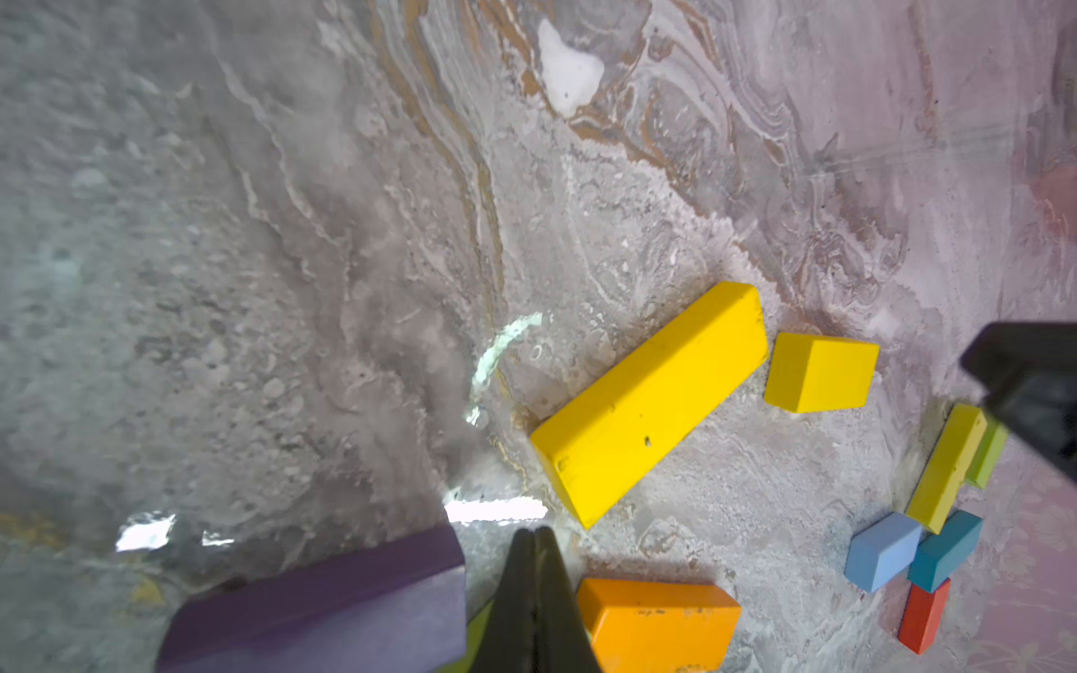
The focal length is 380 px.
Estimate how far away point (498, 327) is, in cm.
10.5
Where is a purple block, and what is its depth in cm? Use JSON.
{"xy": [372, 611], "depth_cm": 8.6}
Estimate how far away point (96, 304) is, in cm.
6.8
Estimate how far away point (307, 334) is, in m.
0.084
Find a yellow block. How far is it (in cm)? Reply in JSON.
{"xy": [615, 431], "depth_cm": 11.1}
